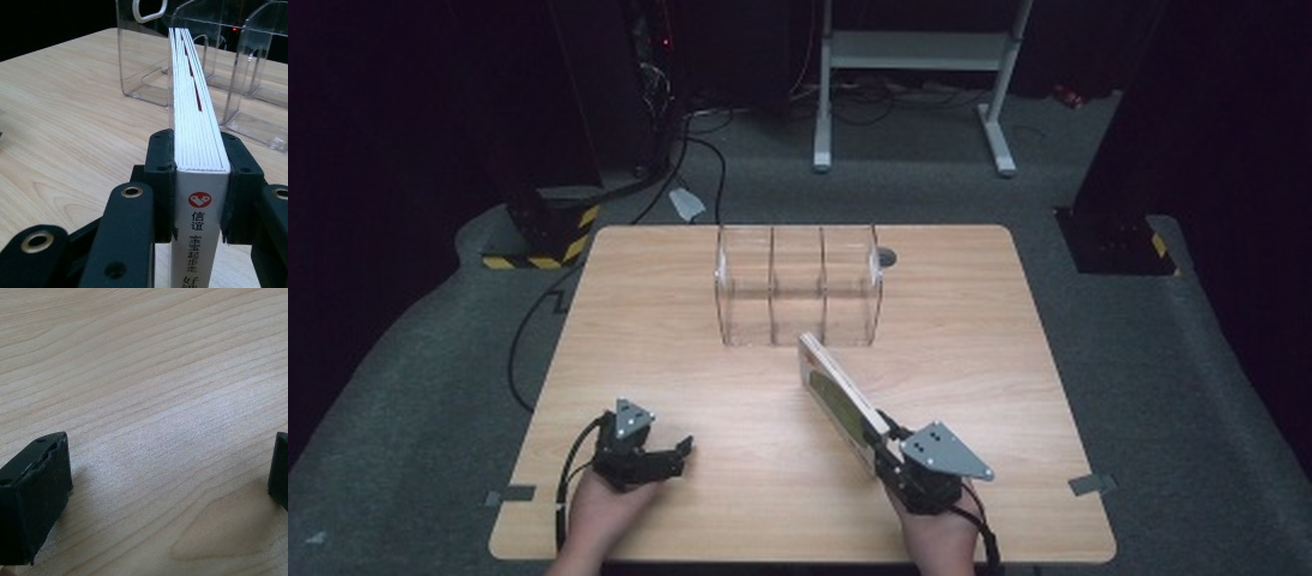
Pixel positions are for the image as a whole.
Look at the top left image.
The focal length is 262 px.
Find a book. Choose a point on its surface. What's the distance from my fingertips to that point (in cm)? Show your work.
Where the fingertips would meet: at (191, 159), depth ≈ 11.2 cm
Book: at (196, 120), depth ≈ 10.0 cm
Ahead = object depth - fingertip depth = 10.0 - 11.2 = -1.2 cm
Right of the fingertips ≈ 0.1 cm
Down from the fingertips ≈ -1.5 cm
Total distance = √(ahead² + right² + down²) = √((-1.2)² + 0.1² + (-1.5)²) = 1.9 cm
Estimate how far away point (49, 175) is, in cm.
25.3
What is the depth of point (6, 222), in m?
0.21
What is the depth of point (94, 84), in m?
0.41
